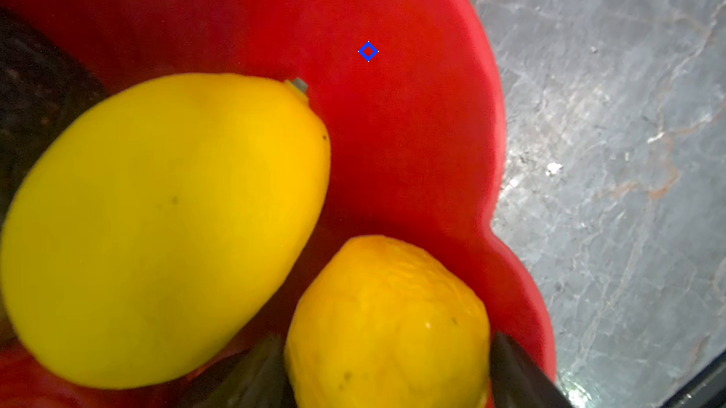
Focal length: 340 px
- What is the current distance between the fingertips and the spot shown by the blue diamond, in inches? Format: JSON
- {"answer_in": 3.1}
